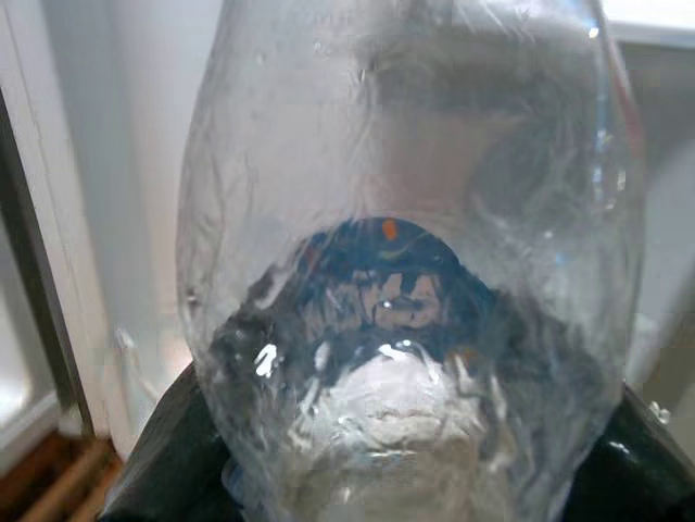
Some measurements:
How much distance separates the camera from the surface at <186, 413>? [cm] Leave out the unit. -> 6.8
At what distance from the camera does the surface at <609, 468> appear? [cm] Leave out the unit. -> 6.3
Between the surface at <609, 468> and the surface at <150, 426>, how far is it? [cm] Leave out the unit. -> 6.8
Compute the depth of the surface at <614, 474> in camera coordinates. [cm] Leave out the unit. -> 6.3
